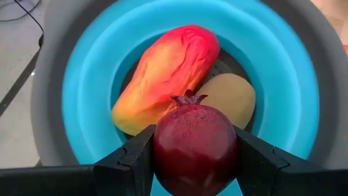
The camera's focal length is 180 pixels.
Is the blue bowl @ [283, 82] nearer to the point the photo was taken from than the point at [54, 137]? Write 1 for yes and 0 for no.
0

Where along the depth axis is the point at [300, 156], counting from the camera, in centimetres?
Maybe 11.2 centimetres.

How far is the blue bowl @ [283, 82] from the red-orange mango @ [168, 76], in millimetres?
approx 91 millimetres

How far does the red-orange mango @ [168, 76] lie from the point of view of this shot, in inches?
Its depth is about 5.4 inches.

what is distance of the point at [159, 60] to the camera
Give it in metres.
Approximately 0.140 metres.

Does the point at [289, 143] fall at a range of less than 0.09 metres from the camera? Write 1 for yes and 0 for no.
0

